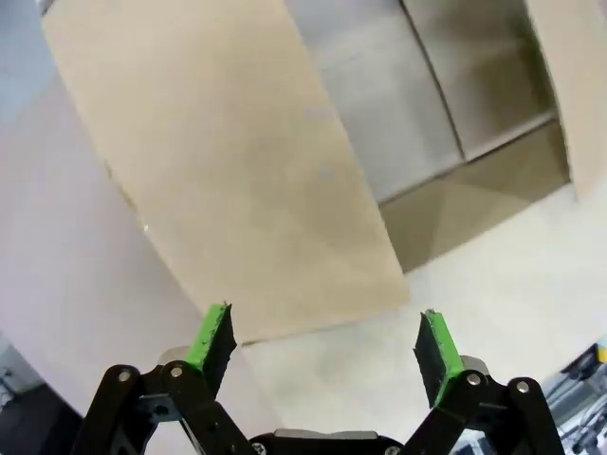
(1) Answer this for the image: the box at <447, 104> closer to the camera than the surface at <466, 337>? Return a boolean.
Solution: False
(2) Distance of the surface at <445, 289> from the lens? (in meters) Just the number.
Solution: 0.205
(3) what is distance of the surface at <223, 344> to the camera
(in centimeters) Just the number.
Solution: 12.2
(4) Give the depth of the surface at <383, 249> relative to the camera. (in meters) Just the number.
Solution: 0.162
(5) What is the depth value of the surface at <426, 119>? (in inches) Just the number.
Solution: 10.6
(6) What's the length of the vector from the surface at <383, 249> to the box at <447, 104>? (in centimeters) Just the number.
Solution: 17.6
